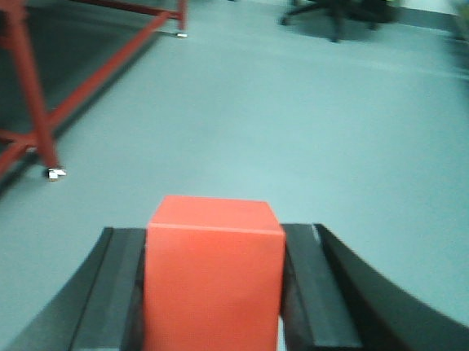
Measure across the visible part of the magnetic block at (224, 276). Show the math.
True span ≈ 3.3 cm
Edges: (144, 272), (281, 280)
Span in pixels = √((281 − 144)² + (280 − 272)²) = 137 px
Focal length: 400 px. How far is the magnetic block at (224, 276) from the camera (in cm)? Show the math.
Depth = focal length × true span ÷ span in pixels = 400 × 3.3 ÷ 137 = 9.6 cm
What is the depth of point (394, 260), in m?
1.304
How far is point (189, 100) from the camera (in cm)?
198.0
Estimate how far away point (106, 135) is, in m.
1.752
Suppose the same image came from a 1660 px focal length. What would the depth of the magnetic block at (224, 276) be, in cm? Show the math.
Depth = focal length × true span ÷ span in pixels = 1660 × 3.3 ÷ 137 = 40.0 cm
